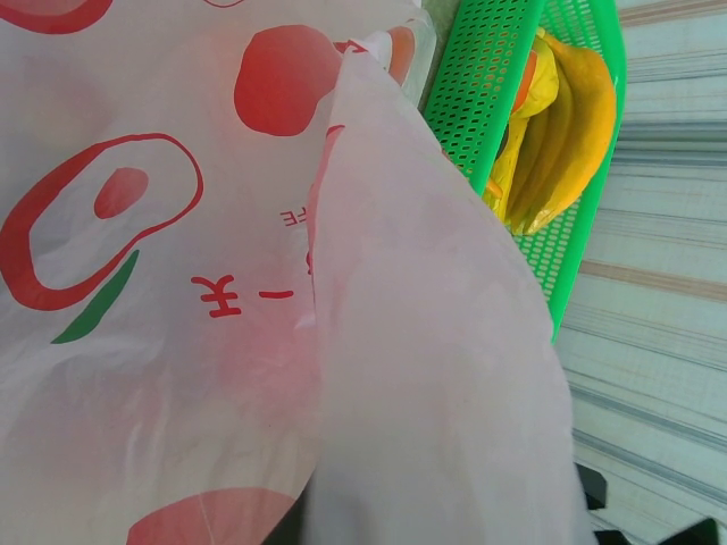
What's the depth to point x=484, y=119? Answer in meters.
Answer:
0.307 meters.
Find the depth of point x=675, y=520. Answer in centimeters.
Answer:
65.6 centimeters.
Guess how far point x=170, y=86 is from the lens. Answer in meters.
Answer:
0.228 meters.
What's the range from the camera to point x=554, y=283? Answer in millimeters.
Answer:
484 millimeters.
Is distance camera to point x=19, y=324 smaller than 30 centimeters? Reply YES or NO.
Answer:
YES.
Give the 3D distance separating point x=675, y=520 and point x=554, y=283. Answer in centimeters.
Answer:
47.5 centimeters.
